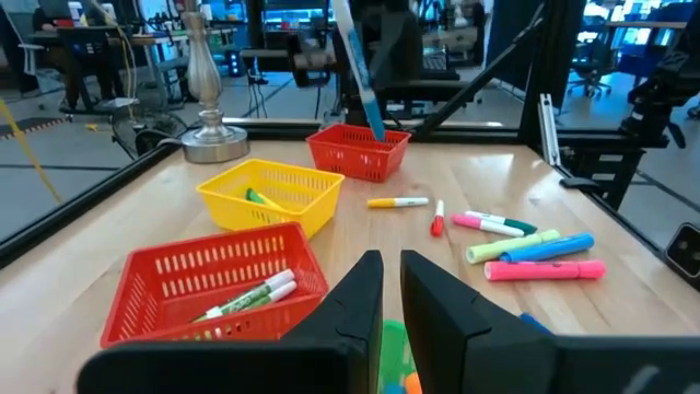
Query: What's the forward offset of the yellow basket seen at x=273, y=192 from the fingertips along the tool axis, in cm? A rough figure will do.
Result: 39
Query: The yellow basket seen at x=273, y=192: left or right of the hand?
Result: left
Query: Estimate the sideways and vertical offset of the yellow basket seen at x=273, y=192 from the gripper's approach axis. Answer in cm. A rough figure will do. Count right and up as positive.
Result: [-13, -11]
